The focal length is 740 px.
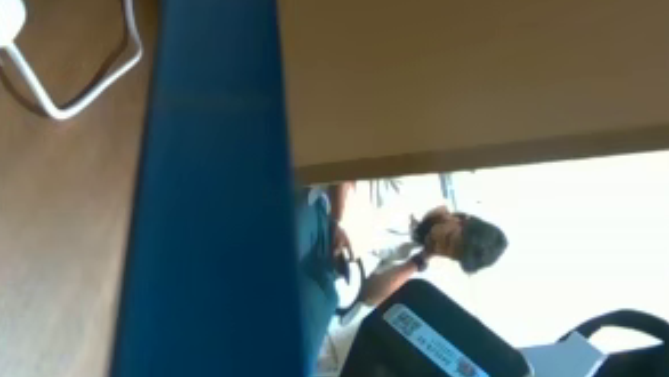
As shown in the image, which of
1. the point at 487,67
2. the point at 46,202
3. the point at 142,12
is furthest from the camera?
the point at 487,67

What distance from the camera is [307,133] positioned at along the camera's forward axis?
38.02 inches

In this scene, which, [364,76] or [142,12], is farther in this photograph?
[364,76]

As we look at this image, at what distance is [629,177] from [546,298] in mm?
590

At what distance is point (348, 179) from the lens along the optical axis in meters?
0.99

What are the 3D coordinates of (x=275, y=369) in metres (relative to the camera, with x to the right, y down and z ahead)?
(-0.005, 0.015, 0.065)

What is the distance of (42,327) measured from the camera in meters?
0.55

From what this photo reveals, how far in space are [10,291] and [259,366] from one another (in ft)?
1.66

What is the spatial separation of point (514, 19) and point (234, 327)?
83.8 centimetres

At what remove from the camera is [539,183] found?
3010mm

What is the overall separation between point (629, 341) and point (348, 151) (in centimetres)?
69.0

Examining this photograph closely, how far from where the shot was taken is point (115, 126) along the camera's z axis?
71.0 cm

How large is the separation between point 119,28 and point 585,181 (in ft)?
8.34

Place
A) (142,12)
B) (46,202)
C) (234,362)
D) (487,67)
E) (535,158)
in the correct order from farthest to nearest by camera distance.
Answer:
1. (535,158)
2. (487,67)
3. (142,12)
4. (46,202)
5. (234,362)

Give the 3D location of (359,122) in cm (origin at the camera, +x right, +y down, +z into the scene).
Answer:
(2.9, -8.4, 94.6)

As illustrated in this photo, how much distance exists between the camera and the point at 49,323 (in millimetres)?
559

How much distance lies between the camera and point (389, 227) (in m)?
2.65

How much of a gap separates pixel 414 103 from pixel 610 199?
2308mm

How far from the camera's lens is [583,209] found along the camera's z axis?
304.5 cm

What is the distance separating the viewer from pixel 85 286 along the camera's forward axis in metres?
0.62

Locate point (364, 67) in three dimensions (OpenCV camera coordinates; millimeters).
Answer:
(34, -147, 905)

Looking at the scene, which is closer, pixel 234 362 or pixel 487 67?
pixel 234 362
